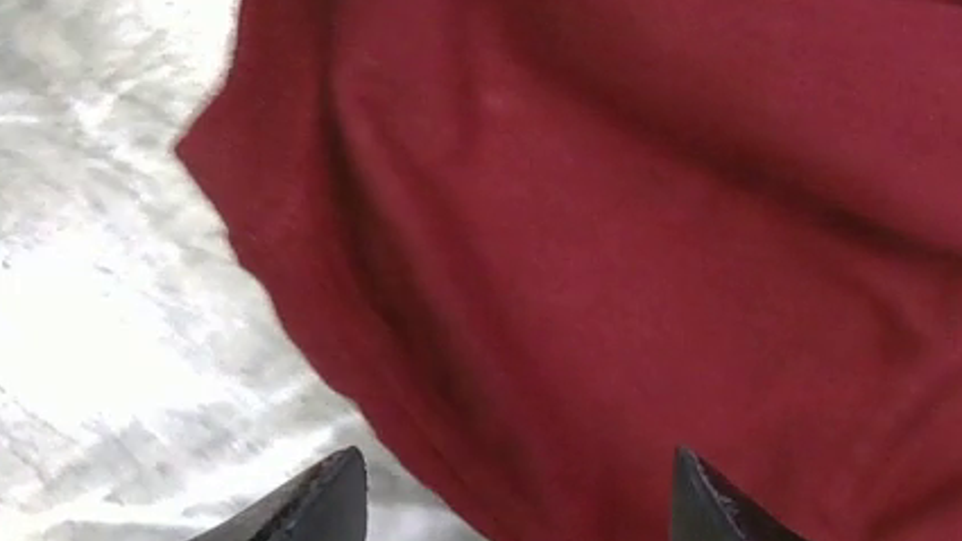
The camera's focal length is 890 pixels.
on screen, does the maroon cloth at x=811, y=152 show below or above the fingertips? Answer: above
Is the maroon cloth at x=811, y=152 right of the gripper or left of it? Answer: right
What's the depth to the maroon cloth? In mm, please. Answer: 157
